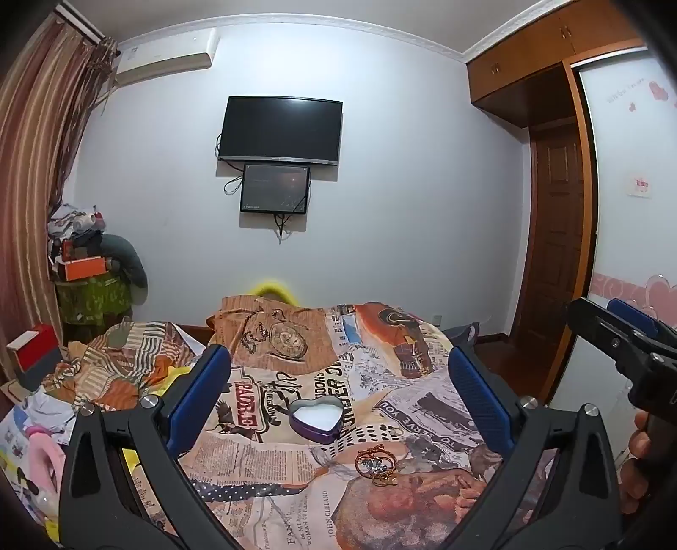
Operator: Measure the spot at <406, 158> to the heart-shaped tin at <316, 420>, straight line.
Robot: 5.4 ft
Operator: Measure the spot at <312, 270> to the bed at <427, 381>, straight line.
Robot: 3.9 ft
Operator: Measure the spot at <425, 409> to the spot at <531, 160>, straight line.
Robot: 7.6 ft
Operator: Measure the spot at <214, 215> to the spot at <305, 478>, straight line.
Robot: 4.9 ft
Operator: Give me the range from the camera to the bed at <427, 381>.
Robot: 1.8 ft
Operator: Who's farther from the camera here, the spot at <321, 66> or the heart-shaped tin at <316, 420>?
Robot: The spot at <321, 66>
